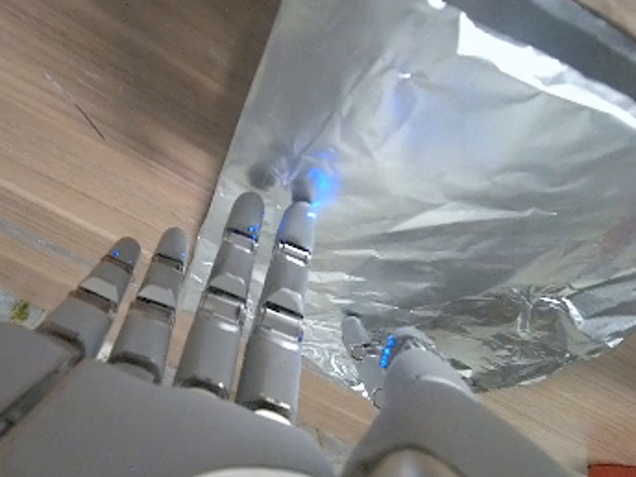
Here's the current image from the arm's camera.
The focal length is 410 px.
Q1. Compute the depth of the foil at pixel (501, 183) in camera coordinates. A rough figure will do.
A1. Around 168 millimetres

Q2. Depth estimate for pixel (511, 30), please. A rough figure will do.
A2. Around 135 millimetres

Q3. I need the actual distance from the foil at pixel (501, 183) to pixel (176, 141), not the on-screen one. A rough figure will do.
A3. Around 139 millimetres

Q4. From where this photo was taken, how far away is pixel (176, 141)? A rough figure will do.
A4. Around 197 millimetres

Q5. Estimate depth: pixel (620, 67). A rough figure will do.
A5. Around 139 millimetres

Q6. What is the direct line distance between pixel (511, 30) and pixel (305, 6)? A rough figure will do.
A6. Around 57 millimetres

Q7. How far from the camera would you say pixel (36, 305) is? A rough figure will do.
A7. Around 517 millimetres

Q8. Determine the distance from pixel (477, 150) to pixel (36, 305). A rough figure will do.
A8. Around 591 millimetres

